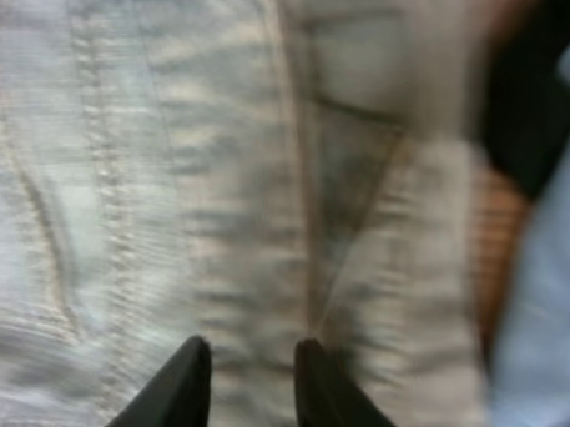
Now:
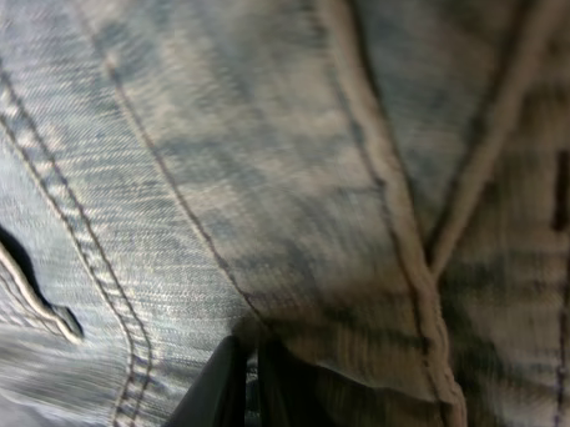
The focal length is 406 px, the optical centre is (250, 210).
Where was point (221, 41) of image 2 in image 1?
[226, 187]
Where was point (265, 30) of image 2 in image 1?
[250, 184]
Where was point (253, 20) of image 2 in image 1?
[244, 179]
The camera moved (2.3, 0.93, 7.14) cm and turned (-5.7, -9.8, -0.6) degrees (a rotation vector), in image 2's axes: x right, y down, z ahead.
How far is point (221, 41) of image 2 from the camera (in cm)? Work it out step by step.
Same point in image 1: (226, 187)
Lens distortion: small
Corrected for the turn = (226, 187) rotated by (5.7, 9.8, 0.6) degrees = (296, 146)
Shift in y = 146 - 41 = 105 px
Pixels from centre = 146 - 210 = -64 px
Depth = (focal length · move down - pixels from centre · move ahead) / shift = (406 · 0.93 - (-64) · 7.14) / 105 = (377.58 - (-456.96)) / 105 = 834.54 / 105 = 7.9 cm
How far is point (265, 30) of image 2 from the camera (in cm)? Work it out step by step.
Same point in image 1: (250, 184)
Lens distortion: small
Corrected for the turn = (250, 184) rotated by (5.7, 9.8, 0.6) degrees = (321, 143)
Shift in y = 143 - 30 = 113 px
Pixels from centre = 143 - 210 = -67 px
Depth = (focal length · move down - pixels from centre · move ahead) / shift = (406 · 0.93 - (-67) · 7.14) / 113 = (377.58 - (-478.38)) / 113 = 855.96 / 113 = 7.6 cm
